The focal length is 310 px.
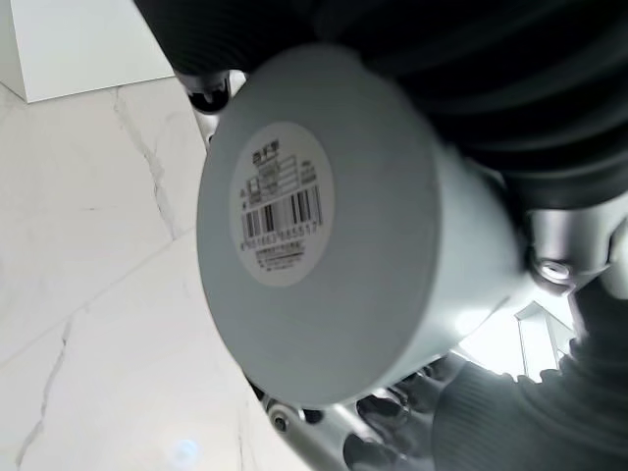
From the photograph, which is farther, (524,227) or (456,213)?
(524,227)

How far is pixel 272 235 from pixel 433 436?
0.082m

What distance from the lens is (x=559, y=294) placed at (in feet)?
0.296

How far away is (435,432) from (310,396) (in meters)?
0.053

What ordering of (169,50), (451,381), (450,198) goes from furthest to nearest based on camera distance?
1. (451,381)
2. (169,50)
3. (450,198)

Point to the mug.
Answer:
(325,226)

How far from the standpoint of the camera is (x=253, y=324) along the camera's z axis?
0.082m

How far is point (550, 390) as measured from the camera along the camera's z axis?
86 mm

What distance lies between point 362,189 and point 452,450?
0.290ft

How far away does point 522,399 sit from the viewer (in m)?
0.087

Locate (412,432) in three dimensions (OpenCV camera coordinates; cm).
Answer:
(3.0, 5.9, 10.1)

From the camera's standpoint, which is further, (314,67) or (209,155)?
(209,155)

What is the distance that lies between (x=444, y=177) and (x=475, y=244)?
0.70 inches

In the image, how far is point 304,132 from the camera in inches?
2.65

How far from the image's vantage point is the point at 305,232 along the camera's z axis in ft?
0.227

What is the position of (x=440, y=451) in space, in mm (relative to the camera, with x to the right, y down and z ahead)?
(37, 63, 97)

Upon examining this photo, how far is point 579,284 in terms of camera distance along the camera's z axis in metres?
0.085

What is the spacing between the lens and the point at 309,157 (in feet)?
0.220
